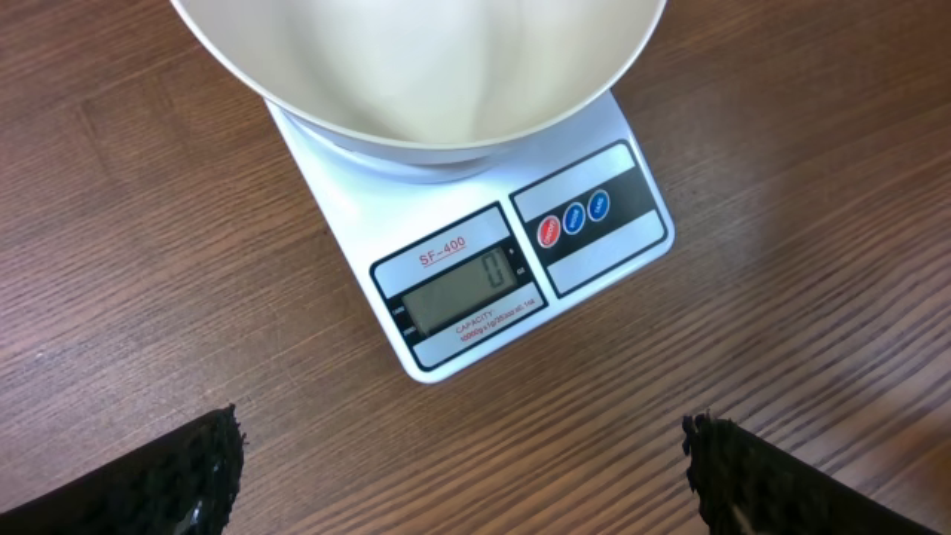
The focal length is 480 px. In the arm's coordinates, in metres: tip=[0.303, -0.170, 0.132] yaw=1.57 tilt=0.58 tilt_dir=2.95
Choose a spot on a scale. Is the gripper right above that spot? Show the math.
Scale: pixel (483, 250)
Where the gripper would land: (438, 373)
Offset right in the image: about 0.019 m
Offset up in the image: about 0.057 m
Image right, in the arm's axes = (cos(yaw), sin(yaw)) = (cos(1.57), sin(1.57)) = (0.001, 1.000)
Image up, in the arm's axes = (-sin(yaw), cos(yaw)) = (-1.000, 0.001)
Move = offset right * image right + offset up * image up = 0.019 * (0.001, 1.000) + 0.057 * (-1.000, 0.001) = (-0.057, 0.019) m
Target = tip + move = (0.303, -0.170) + (-0.057, 0.019) = (0.246, -0.151) m
Length of the move = sqrt((-0.057)^2 + 0.019^2) = 0.060 m
Lined up (within 0.02 m)? 0.060 >= 0.02, so no
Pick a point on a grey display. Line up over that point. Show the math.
Grey display: pixel (480, 280)
Where the gripper would land: (438, 373)
Offset right in the image: about 0.018 m
Offset up in the image: about 0.043 m
Image right, in the arm's axes = (cos(yaw), sin(yaw)) = (cos(1.57), sin(1.57)) = (0.001, 1.000)
Image up, in the arm's axes = (-sin(yaw), cos(yaw)) = (-1.000, 0.001)
Move = offset right * image right + offset up * image up = 0.018 * (0.001, 1.000) + 0.043 * (-1.000, 0.001) = (-0.043, 0.018) m
Target = tip + move = (0.303, -0.170) + (-0.043, 0.018) = (0.260, -0.152) m
Length of the move = sqrt((-0.043)^2 + 0.018^2) = 0.047 m
Already lined up (within 0.02 m)? 0.047 >= 0.02, so no
